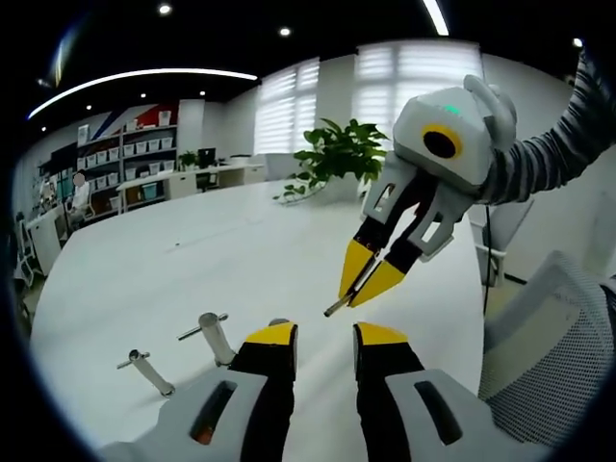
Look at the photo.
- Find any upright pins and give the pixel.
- (215, 334)
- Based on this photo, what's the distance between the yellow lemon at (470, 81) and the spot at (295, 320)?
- not in frame
